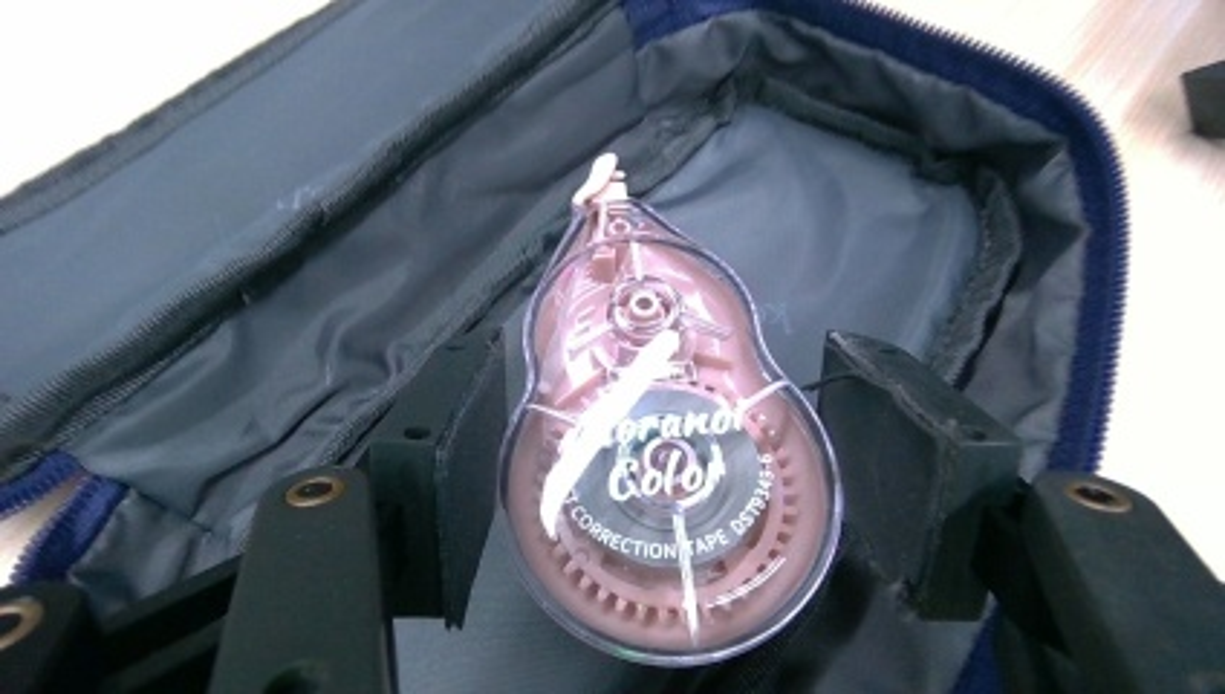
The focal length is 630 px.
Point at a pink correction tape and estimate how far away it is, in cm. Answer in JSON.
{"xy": [674, 498], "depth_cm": 7.7}
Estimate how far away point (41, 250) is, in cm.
14.8
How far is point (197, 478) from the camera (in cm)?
12.8
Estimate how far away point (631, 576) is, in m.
0.076
